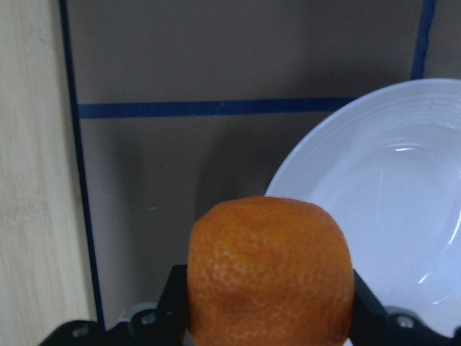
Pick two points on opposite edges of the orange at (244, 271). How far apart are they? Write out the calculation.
Physical size ~ 6.4 cm
Endpoints: (186, 271), (353, 271)
Size in the image = 353 - 186 = 167 px
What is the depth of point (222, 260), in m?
0.12
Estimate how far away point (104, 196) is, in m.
0.24
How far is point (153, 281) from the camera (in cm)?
26.6
